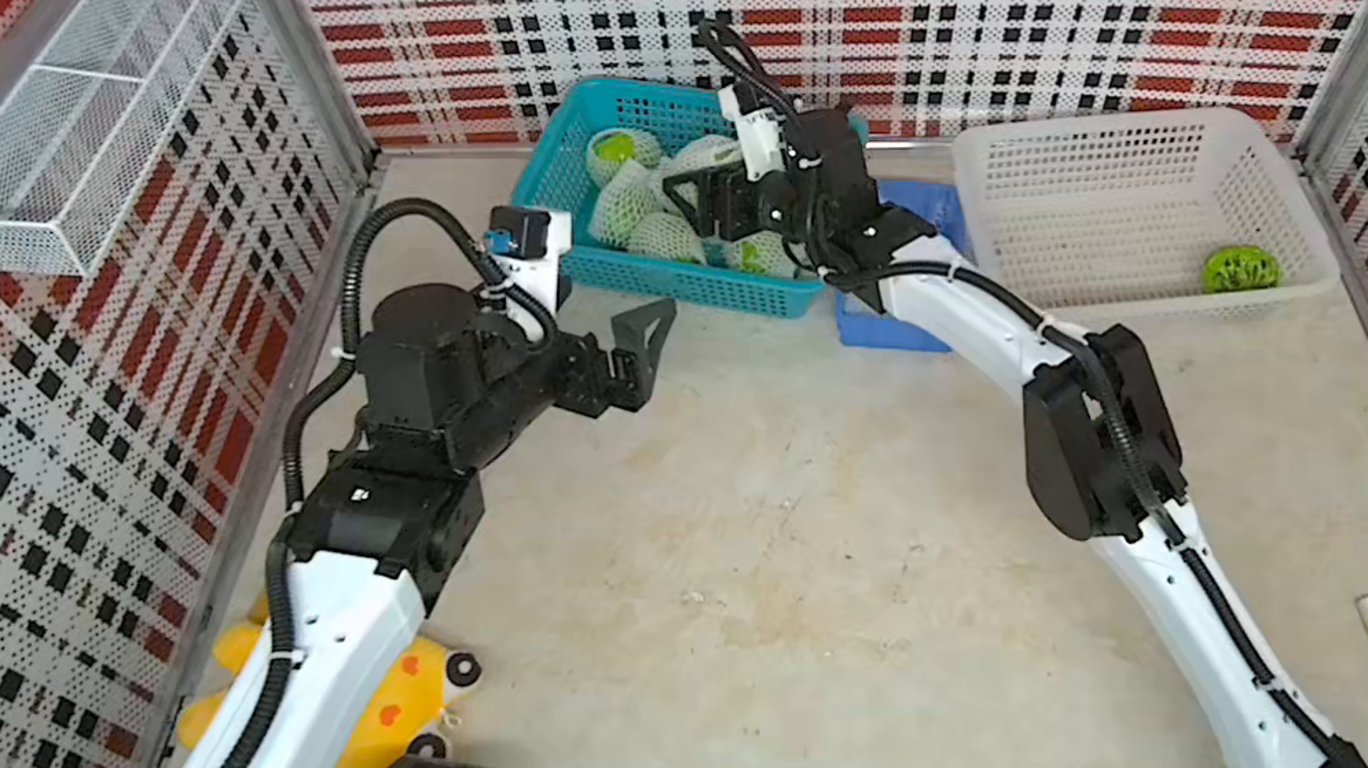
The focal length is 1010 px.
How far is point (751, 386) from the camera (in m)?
1.03
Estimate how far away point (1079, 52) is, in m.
1.19
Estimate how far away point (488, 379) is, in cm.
63.7
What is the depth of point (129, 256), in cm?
85.9
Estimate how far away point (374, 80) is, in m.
1.19
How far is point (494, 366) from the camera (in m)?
0.64
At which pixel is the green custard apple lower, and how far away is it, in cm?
(1228, 268), 103.0 cm
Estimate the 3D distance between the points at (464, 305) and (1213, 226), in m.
0.87
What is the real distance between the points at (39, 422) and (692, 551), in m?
0.52
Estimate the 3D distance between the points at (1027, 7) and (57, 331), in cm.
96.7
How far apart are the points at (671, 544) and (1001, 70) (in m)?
0.68
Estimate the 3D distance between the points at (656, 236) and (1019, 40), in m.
0.49
